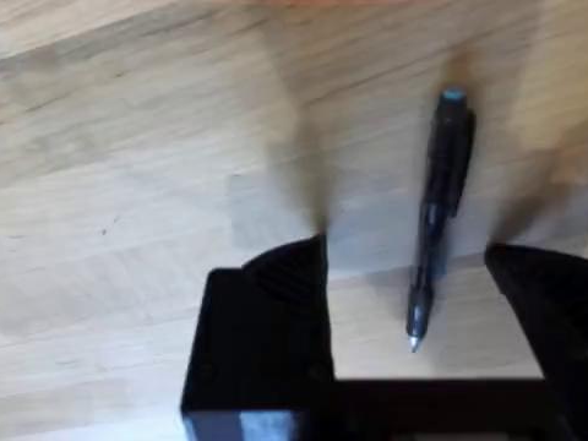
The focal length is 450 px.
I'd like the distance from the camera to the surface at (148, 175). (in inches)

7.6 inches

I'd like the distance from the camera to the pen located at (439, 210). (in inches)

7.2 inches

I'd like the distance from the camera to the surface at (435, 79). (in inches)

6.4 inches

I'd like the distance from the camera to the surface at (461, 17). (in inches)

6.0 inches

